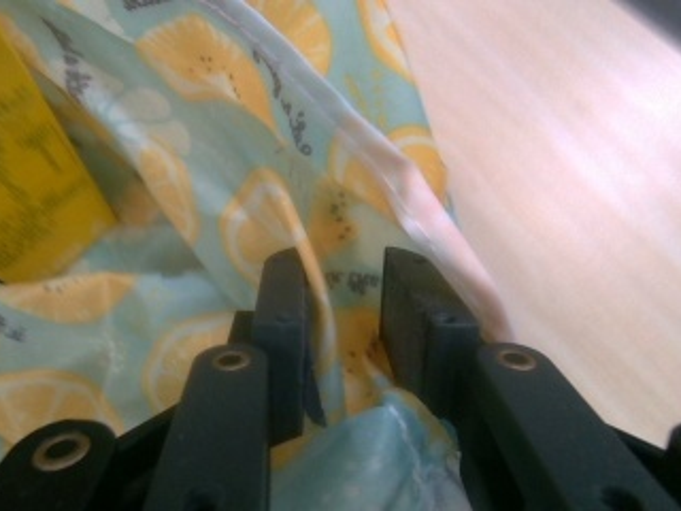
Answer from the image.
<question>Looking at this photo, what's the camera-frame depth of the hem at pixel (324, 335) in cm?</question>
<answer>Roughly 10 centimetres from the viewpoint.</answer>
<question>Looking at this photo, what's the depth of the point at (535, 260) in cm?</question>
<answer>Roughly 20 centimetres from the viewpoint.</answer>
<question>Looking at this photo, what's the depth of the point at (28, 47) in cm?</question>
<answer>Roughly 12 centimetres from the viewpoint.</answer>
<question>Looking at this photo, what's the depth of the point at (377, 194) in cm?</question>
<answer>Roughly 11 centimetres from the viewpoint.</answer>
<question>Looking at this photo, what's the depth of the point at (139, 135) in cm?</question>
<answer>Roughly 12 centimetres from the viewpoint.</answer>
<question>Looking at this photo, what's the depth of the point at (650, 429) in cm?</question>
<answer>Roughly 18 centimetres from the viewpoint.</answer>
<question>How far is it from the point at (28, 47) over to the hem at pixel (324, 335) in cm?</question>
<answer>~12 centimetres</answer>
